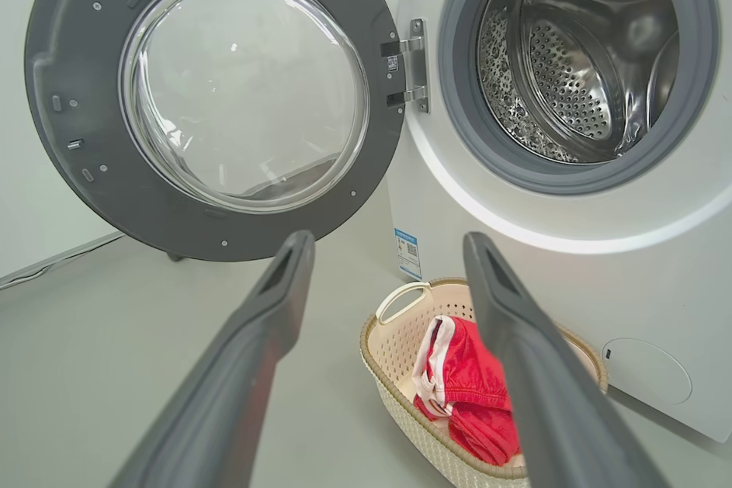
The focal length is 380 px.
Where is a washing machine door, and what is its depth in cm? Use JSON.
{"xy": [82, 46], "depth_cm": 36.9}
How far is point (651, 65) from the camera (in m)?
0.64
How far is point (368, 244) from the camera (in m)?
0.99
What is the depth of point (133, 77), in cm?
38.9
